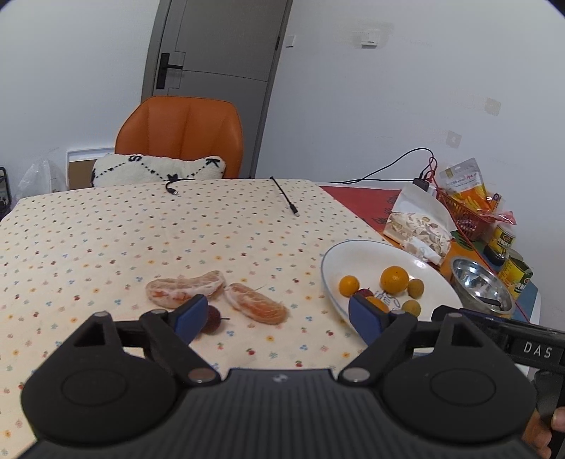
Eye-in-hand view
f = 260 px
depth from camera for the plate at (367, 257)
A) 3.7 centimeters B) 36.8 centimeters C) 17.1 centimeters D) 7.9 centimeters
B
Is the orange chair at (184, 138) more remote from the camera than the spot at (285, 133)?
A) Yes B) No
B
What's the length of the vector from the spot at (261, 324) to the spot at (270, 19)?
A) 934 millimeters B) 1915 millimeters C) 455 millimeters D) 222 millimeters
B
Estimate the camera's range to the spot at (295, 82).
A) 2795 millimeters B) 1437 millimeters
B
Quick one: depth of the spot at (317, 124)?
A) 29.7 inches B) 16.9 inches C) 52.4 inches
C
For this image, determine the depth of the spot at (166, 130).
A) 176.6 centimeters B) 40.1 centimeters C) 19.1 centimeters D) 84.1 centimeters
D
